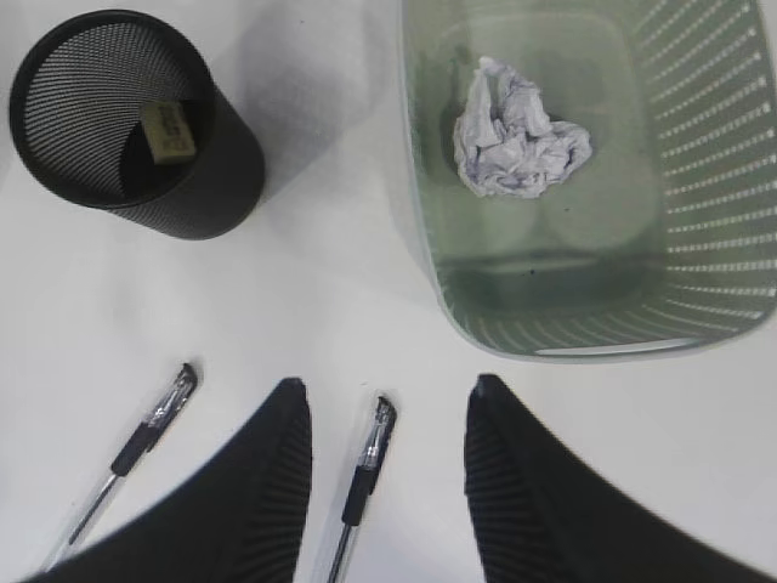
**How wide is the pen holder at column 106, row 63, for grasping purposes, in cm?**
7.8 cm

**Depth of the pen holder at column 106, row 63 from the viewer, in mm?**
273 mm

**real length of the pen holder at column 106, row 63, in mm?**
118 mm

